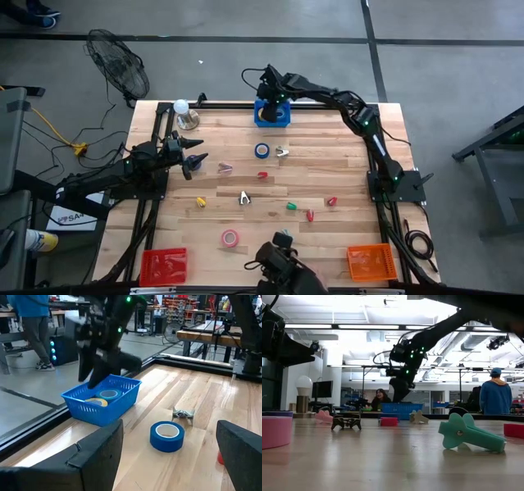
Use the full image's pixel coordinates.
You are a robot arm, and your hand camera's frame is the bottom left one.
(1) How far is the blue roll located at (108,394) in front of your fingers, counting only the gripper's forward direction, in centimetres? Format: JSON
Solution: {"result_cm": 37.6}
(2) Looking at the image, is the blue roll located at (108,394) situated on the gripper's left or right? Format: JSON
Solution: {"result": "left"}
